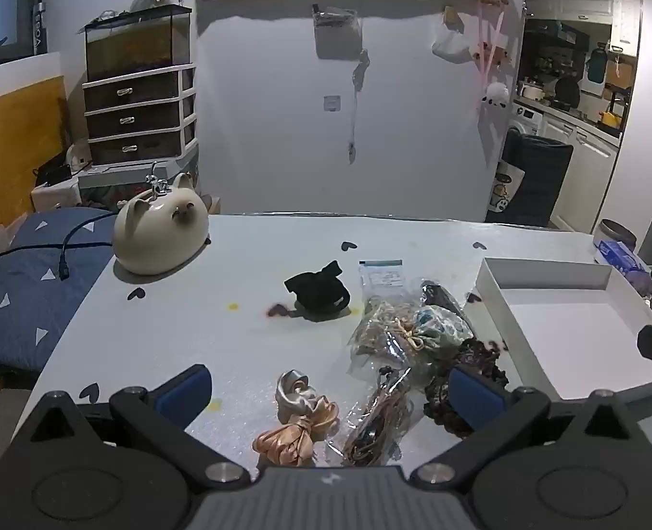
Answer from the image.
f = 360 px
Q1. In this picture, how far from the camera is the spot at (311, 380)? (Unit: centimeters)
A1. About 38.0cm.

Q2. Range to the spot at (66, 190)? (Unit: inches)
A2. About 35.1in.

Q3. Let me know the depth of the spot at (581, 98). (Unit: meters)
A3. About 2.255m.

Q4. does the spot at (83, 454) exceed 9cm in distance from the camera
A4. No.

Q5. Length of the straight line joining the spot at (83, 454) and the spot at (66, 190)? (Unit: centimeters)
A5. About 116.6cm.

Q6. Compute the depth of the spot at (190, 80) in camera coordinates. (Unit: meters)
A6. About 1.009m.

